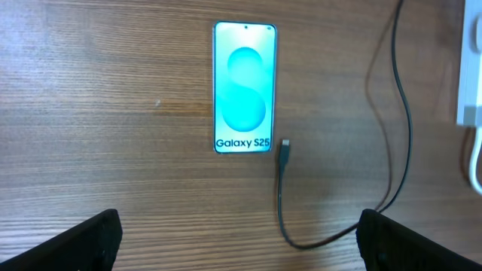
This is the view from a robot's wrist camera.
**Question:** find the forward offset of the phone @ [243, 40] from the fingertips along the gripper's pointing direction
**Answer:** 21.5 cm.

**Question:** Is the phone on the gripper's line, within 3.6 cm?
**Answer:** No.

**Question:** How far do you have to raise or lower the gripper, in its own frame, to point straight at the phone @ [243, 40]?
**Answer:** 4.9 cm up.

